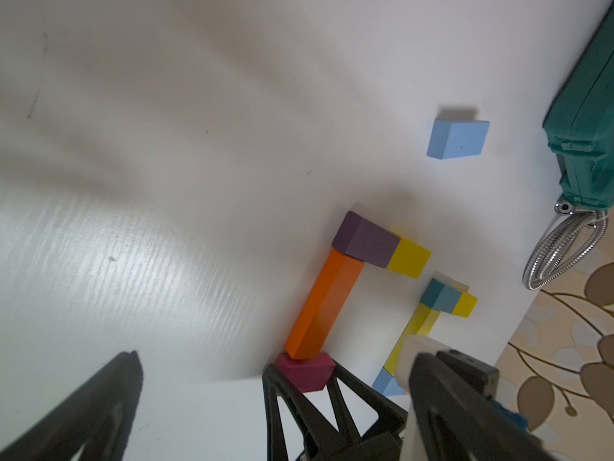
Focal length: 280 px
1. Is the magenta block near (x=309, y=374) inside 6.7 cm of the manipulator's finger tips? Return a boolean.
False
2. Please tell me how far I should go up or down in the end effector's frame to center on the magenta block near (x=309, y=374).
Down 13.4 cm.
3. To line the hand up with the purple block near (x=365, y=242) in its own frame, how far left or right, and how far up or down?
Right 6.9 cm, down 3.2 cm.
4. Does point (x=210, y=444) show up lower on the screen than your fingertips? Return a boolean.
True.
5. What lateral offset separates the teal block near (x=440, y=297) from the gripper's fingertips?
Right 18.8 cm.
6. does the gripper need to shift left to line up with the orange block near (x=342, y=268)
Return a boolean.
False
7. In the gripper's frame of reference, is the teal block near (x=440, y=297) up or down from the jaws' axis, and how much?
Down 14.2 cm.
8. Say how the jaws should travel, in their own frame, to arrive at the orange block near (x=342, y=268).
Right 5.1 cm, down 4.8 cm, forward 11.1 cm.
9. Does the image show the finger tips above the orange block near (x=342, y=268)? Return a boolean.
False.
